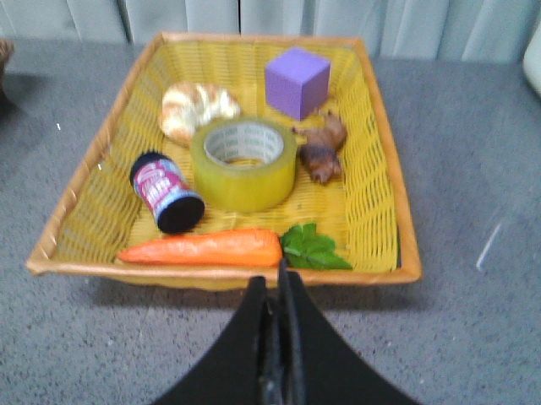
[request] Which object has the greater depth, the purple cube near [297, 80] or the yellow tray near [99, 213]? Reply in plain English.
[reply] Between the purple cube near [297, 80] and the yellow tray near [99, 213], the greater distance from the camera belongs to the purple cube.
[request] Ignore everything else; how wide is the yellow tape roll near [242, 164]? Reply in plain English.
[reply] To grasp the yellow tape roll near [242, 164], the gripper must open about 100 mm.
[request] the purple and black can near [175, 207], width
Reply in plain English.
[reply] The span of the purple and black can near [175, 207] from edge to edge is 42 mm.
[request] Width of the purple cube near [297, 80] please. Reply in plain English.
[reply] The real-world width of the purple cube near [297, 80] is close to 91 mm.
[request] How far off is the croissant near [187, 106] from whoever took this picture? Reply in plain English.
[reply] The camera depth at the croissant near [187, 106] is 484 mm.
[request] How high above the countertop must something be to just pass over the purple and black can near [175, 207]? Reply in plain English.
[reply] The top of the purple and black can near [175, 207] is 56 mm above the countertop.
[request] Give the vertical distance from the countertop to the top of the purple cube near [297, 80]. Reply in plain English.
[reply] The top of the purple cube near [297, 80] is 78 mm above the countertop.
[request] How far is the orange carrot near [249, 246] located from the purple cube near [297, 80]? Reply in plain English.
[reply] The segment joining the orange carrot near [249, 246] and the purple cube near [297, 80] has a length of 236 mm.
